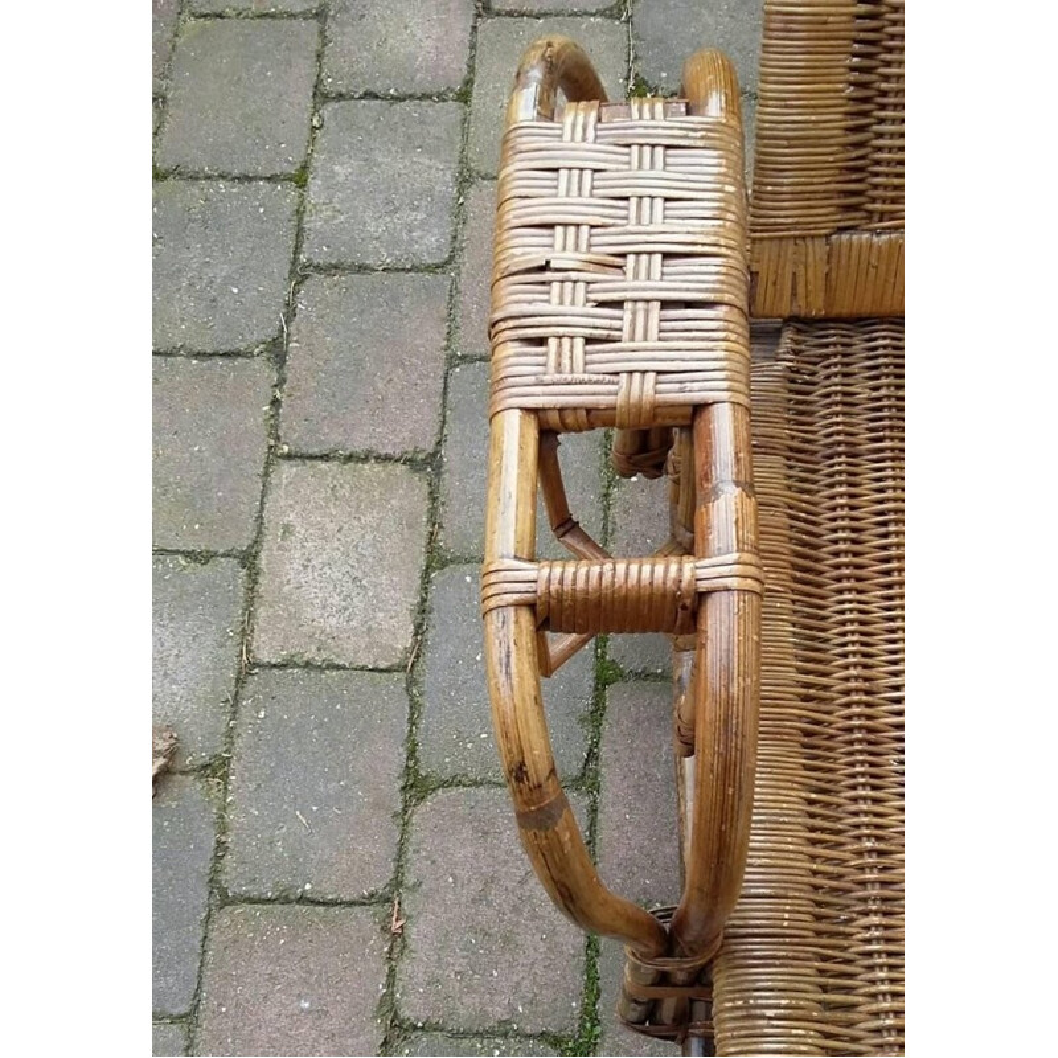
the paving stone at (484, 923) vs the woven rattan panel at (620, 269) farther: paving stone
estimated 3D distance, the paving stone at (484, 923) to the spot at (370, 261) (feet): 2.0
spatial distance the curved rattan frame at (716, 619) to the woven rattan panel at (620, 269) (feet): 0.7
foreground pick, the spot at (370, 261) vs the curved rattan frame at (716, 619): curved rattan frame at (716, 619)
